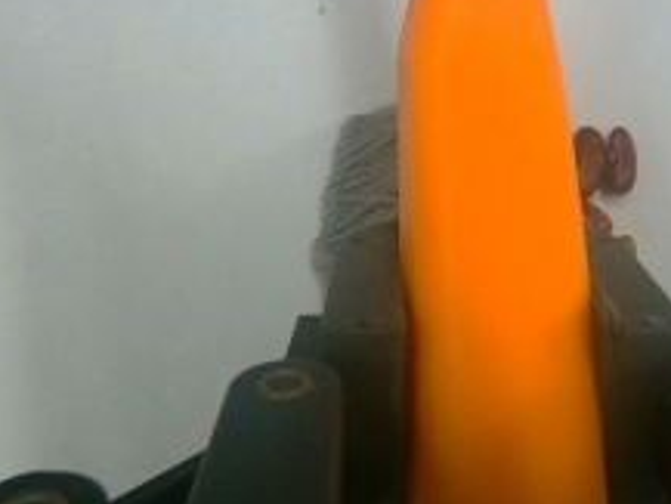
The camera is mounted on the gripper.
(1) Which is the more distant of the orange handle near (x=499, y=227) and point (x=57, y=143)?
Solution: My answer is point (x=57, y=143).
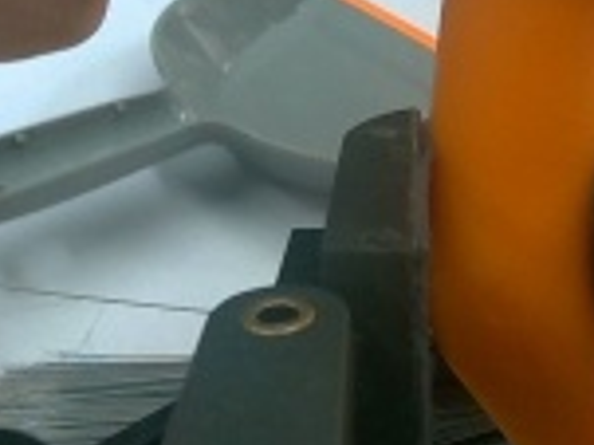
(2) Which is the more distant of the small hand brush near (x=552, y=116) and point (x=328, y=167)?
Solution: My answer is point (x=328, y=167).
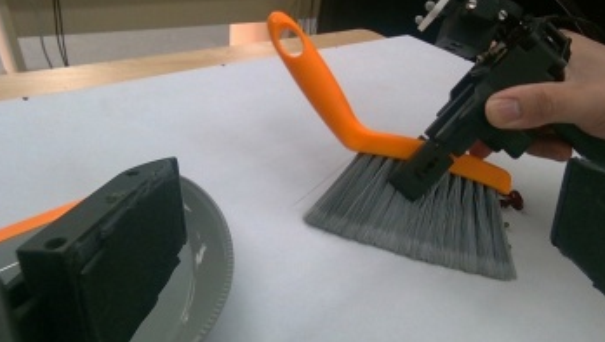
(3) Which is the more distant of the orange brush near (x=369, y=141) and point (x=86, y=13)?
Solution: My answer is point (x=86, y=13).
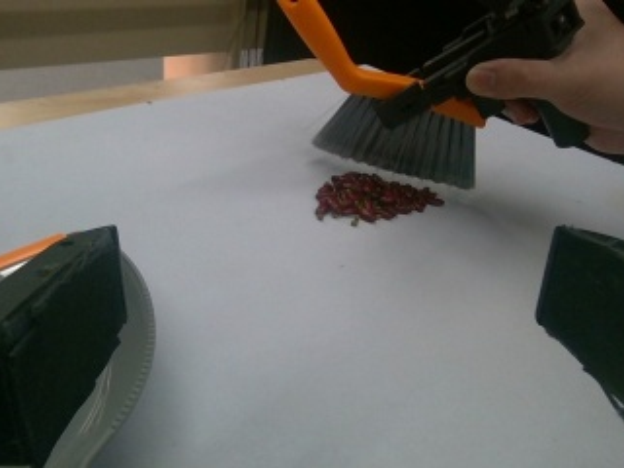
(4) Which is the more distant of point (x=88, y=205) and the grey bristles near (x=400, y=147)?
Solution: My answer is the grey bristles near (x=400, y=147).
